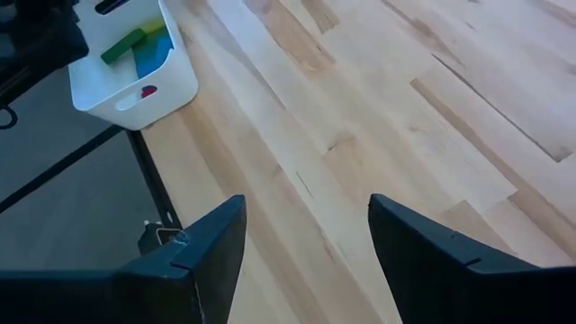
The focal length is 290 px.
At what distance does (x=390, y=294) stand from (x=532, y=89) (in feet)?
0.84

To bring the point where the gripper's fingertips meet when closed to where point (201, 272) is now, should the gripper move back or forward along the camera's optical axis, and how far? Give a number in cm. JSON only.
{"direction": "back", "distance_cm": 4.8}

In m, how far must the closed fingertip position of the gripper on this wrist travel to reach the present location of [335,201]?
0.22

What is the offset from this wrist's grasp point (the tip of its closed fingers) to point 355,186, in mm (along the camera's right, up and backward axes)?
(64, -10, -210)

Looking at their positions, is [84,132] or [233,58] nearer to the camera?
[233,58]

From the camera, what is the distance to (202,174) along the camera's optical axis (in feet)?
1.23

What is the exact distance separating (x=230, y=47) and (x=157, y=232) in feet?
0.91

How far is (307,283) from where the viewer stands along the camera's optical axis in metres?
0.30

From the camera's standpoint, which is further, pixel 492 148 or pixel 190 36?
pixel 190 36

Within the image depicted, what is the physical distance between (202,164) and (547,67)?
1.322ft

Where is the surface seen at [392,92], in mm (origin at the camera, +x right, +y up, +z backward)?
(125, 80, -341)

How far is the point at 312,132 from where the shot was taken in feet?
1.15

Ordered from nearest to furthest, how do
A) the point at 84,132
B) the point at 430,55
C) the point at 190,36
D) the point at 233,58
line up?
the point at 430,55, the point at 233,58, the point at 190,36, the point at 84,132

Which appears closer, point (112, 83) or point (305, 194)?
point (305, 194)

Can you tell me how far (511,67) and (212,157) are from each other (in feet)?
1.18

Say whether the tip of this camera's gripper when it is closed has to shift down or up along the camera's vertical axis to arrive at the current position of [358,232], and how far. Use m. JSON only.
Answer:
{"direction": "down", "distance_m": 0.056}

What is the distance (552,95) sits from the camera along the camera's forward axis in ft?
0.97

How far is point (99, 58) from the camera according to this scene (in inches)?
17.70

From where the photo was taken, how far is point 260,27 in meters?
0.42

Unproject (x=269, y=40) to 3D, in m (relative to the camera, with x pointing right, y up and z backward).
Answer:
(-0.023, 0.169, -0.413)

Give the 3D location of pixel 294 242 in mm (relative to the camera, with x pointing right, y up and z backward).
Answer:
(9, -88, -317)

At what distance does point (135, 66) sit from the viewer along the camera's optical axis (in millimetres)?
454

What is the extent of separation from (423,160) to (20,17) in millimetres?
462

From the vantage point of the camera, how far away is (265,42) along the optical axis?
414mm

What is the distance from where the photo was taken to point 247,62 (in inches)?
16.19

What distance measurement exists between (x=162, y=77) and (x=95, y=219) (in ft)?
4.59

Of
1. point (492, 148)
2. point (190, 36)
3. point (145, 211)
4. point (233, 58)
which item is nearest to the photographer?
point (492, 148)
